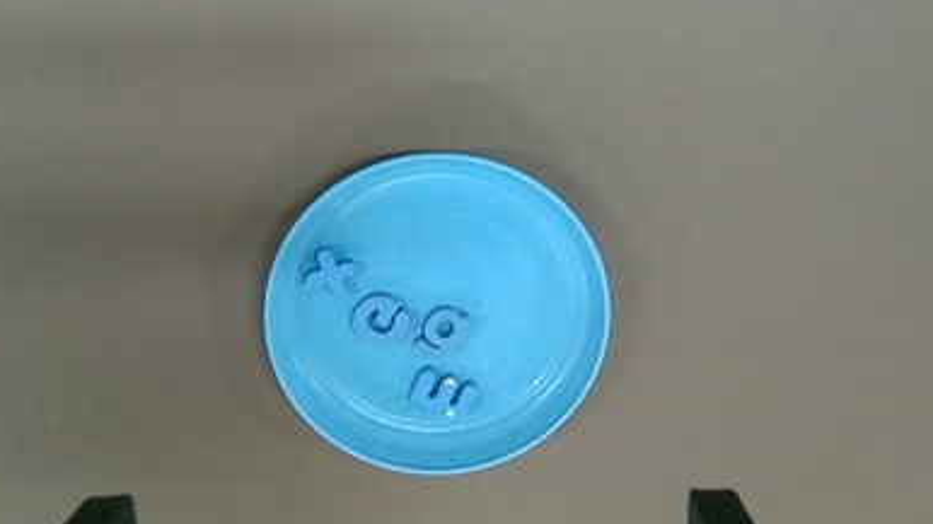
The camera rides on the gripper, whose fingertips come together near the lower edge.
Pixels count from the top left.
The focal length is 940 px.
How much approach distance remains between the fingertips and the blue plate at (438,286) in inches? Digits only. 15.1
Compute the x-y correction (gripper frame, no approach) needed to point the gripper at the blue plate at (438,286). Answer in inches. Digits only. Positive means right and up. -0.2, -2.1
